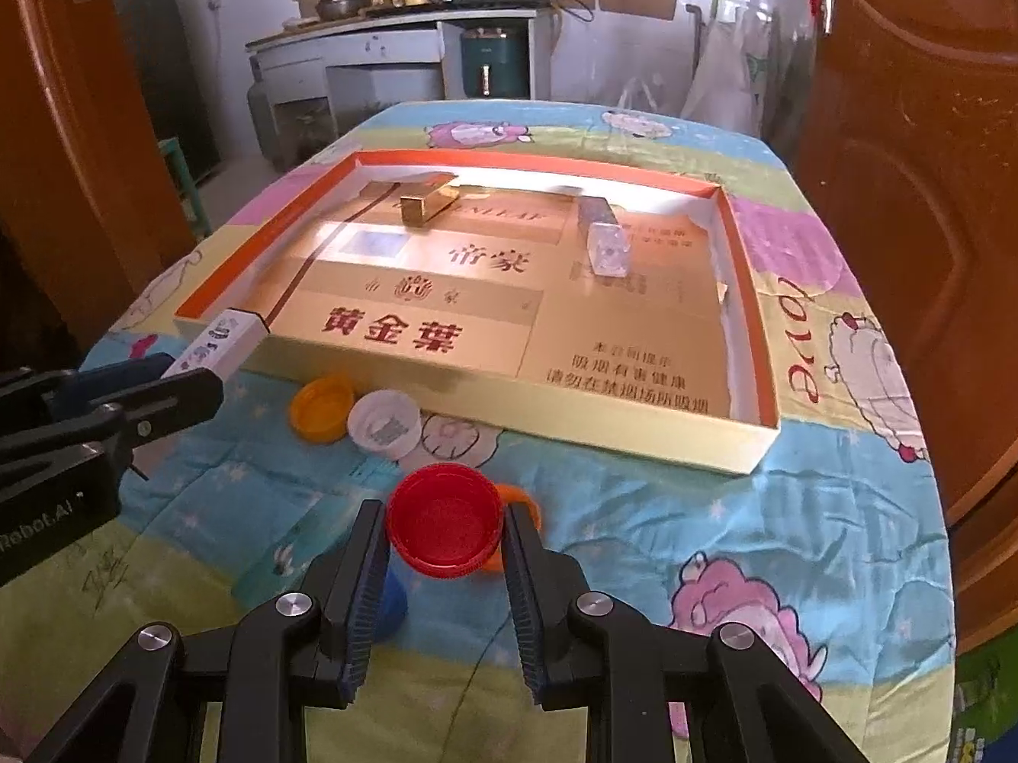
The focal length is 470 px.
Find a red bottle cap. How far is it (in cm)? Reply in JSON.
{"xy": [444, 527], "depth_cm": 11.7}
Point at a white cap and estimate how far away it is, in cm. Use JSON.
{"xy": [383, 420], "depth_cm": 19.8}
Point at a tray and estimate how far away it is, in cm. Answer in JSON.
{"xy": [610, 439], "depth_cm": 18.0}
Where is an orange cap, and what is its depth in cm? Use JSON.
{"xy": [321, 405], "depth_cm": 20.9}
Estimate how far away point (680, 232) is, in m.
0.287
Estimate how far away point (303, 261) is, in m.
0.293
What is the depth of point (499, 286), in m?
0.256
